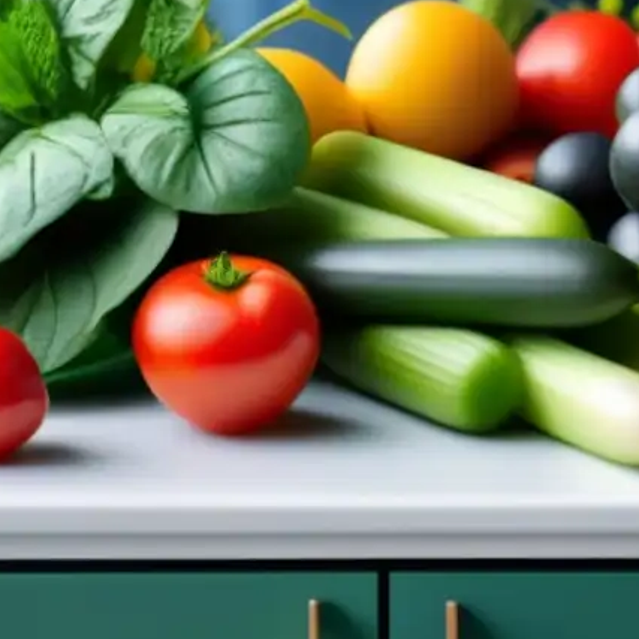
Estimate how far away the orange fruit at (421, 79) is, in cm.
100.6
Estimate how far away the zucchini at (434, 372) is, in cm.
82.5
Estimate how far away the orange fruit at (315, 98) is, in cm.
100.2
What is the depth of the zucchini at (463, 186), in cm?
94.2
